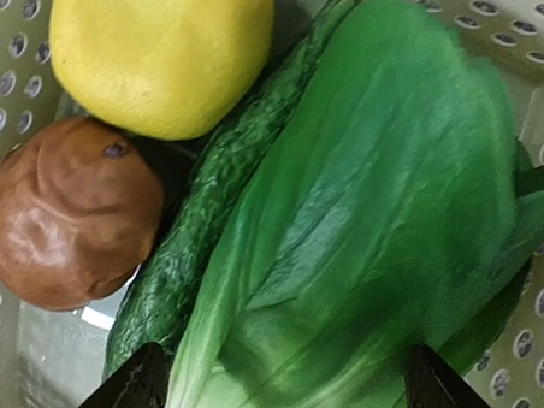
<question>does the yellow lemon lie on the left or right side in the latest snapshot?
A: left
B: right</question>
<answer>A</answer>
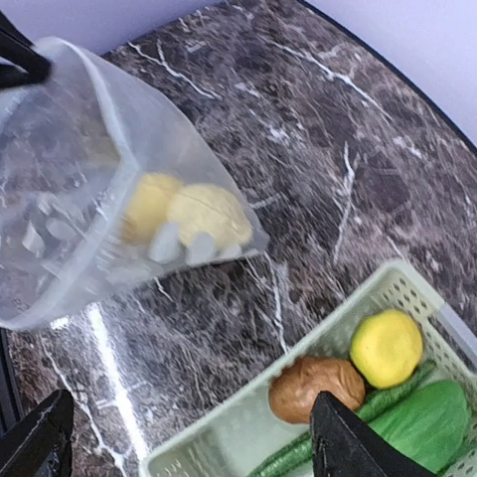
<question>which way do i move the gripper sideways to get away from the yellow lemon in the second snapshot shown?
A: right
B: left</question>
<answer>B</answer>
